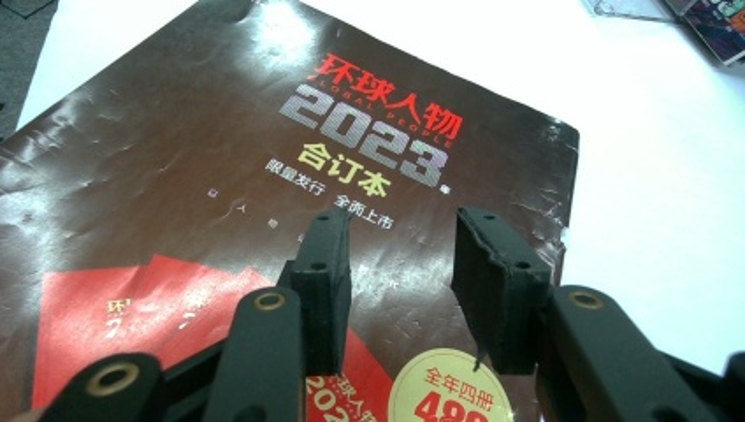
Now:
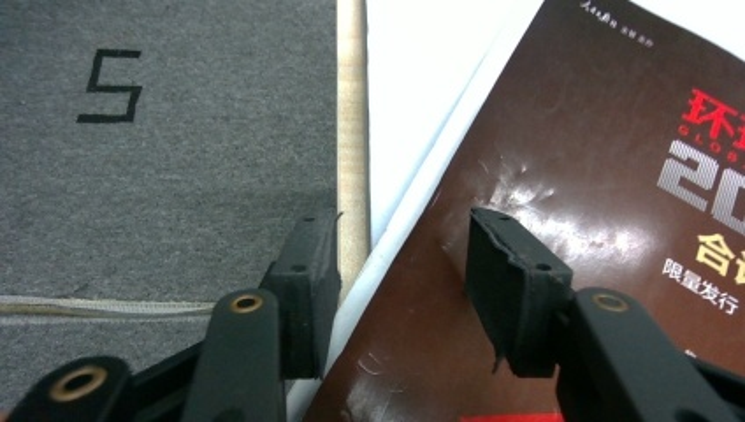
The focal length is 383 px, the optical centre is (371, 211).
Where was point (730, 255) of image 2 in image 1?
[327, 157]
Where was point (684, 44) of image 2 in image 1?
[329, 25]
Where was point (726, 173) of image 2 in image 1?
[339, 105]
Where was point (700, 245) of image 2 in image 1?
[303, 150]
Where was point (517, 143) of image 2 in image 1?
[159, 83]
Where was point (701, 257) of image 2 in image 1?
[302, 158]
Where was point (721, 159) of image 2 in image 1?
[337, 96]
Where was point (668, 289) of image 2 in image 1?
[267, 179]
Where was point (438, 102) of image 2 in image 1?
[107, 60]
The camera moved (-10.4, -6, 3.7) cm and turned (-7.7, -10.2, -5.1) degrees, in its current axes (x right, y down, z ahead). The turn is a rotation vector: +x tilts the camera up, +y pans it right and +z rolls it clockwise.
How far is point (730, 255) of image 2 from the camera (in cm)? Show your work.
In image 1: (327, 157)
Lens distortion: small
Corrected for the turn = (327, 157) rotated by (7.7, 10.2, 5.1) degrees = (403, 103)
Shift in x = 403 - 730 = -327 px
Pixels from centre = 403 - 371 = 32 px
Depth = (focal length * move right - pixels from centre * move ahead) / shift = (383 * (-10.4) - 32 * 3.7) / (-327) = (-3983.2 - 118.4) / (-327) = -4101.6 / (-327) = 12.5 cm
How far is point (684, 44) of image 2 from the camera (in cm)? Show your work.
In image 1: (329, 25)
Lens distortion: small
Corrected for the turn = (329, 25) rotated by (7.7, 10.2, 5.1) degrees = (417, -44)
Shift in x = 417 - 684 = -267 px
Pixels from centre = 417 - 371 = 46 px
Depth = (focal length * move right - pixels from centre * move ahead) / shift = (383 * (-10.4) - 46 * 3.7) / (-267) = (-3983.2 - 170.2) / (-267) = -4153.4 / (-267) = 15.6 cm
